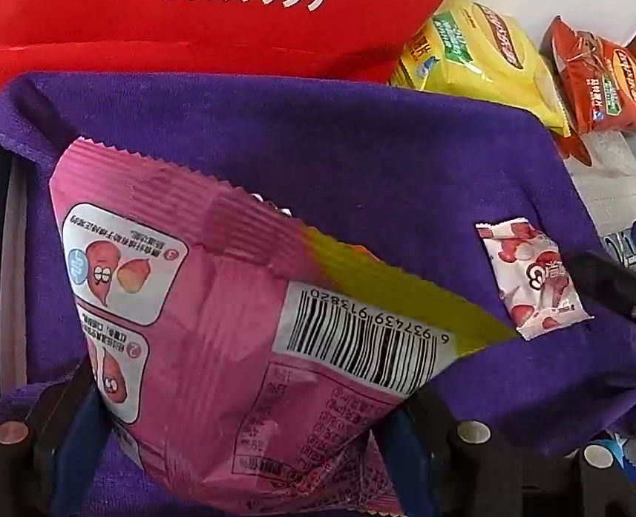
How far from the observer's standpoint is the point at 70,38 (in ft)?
0.527

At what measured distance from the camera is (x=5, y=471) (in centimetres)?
5.7

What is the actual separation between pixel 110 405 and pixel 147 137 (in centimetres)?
14.6

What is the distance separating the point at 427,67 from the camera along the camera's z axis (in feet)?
0.866

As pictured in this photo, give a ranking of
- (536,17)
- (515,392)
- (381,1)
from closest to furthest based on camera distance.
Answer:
(381,1)
(515,392)
(536,17)

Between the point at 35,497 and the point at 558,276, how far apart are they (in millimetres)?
264

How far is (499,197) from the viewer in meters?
0.275

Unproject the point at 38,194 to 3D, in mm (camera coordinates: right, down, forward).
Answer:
(-119, -26, 168)

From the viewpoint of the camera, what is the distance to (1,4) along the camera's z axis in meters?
0.130

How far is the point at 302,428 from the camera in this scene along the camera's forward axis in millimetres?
85

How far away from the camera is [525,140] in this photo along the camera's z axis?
11.34 inches

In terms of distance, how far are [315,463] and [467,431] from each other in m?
0.032

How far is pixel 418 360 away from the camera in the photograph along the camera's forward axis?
0.281 ft

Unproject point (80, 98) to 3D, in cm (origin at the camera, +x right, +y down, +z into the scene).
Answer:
(-10.3, -7.0, 17.2)

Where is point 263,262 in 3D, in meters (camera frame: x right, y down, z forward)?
(-0.010, 0.001, 0.083)

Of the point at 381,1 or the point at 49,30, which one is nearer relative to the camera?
the point at 49,30

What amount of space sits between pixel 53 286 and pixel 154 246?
0.107m

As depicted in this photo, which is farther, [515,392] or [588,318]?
[588,318]

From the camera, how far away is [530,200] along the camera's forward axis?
28.2 cm

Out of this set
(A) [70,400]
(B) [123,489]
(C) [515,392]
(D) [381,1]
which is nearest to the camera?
(A) [70,400]

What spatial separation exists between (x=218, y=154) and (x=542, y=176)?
21.5 cm

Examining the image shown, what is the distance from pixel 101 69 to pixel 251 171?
8.8cm

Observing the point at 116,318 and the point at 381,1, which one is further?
the point at 381,1
